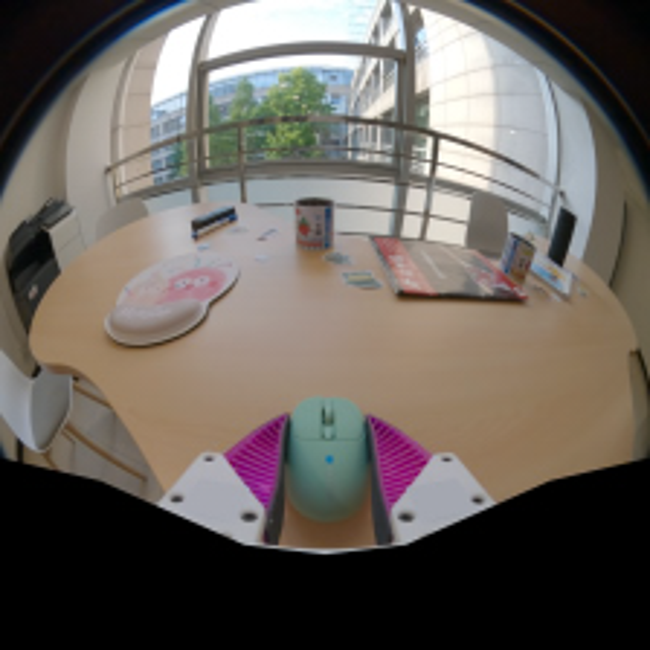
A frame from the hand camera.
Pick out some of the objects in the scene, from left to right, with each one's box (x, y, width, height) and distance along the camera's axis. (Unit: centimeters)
pink mouse pad: [104, 252, 134, 93]; 28.9 cm
small can: [296, 197, 38, 53]; 41.1 cm
red magazine: [371, 235, 157, 67]; 40.2 cm
white chair: [464, 192, 44, 63]; 119.2 cm
small can: [502, 232, 35, 52]; 39.7 cm

